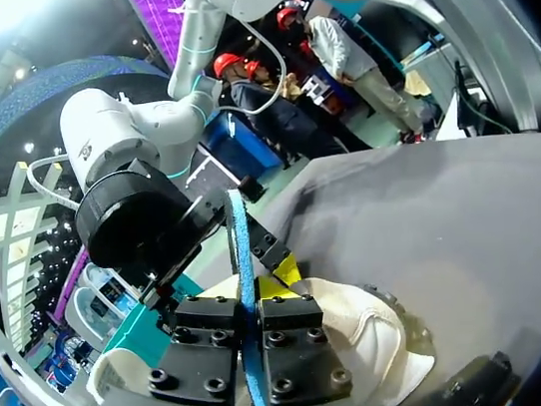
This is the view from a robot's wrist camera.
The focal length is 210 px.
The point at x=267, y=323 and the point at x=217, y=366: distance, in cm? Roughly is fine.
3 centimetres
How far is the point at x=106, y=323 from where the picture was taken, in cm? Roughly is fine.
351 centimetres
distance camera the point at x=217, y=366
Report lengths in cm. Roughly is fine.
5 centimetres
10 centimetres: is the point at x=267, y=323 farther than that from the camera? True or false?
False
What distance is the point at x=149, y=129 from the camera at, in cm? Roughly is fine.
24 centimetres
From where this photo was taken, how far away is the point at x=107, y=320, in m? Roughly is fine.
3.56 metres
